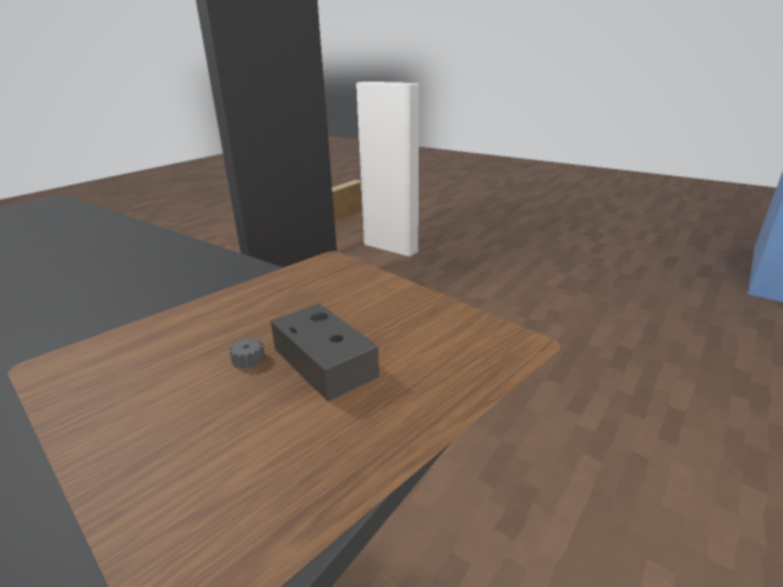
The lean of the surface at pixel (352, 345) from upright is 90 deg.
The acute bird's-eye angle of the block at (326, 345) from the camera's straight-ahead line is 37 deg.
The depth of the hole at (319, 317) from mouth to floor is 6 millimetres.
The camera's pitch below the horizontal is 28 deg.
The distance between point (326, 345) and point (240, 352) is 102 millimetres.
